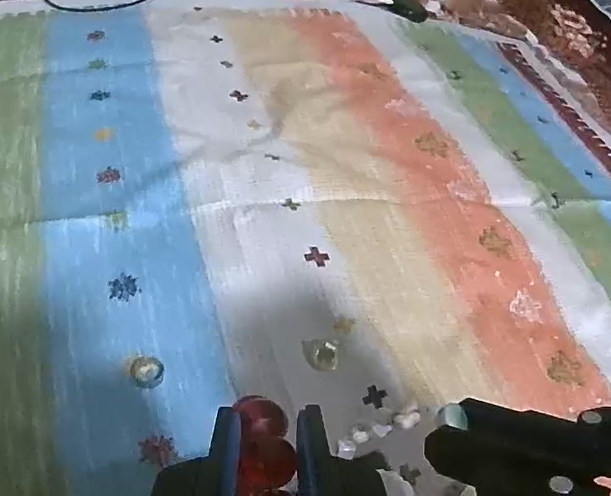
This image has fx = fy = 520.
**the depth at pixel (505,137)?**
Looking through the camera, pixel (505,137) is about 24.5 inches away.

**Can you tell me whether pixel (451,225) or pixel (20,179) is closer to the camera?**
Pixel (451,225) and pixel (20,179) differ in depth, and the closer of them is pixel (20,179).

**what is distance of pixel (237,111) to the camera**
The range from the camera to pixel (237,111) is 19.7 inches.

**How far is pixel (87,378) from me, looking through this camera?**
The distance from the camera to pixel (87,378) is 11.4 inches.

**Say whether pixel (488,405) is located less than 10 inches from the camera that shot this. (yes/no)**
yes

**I want to know how far pixel (126,356) is from the camera.**
Along the camera's viewing axis, pixel (126,356) is 12.1 inches out.

**what is distance between pixel (237,111) and pixel (488,405)**
Taking depth into account, pixel (237,111) and pixel (488,405) are 16.0 inches apart.

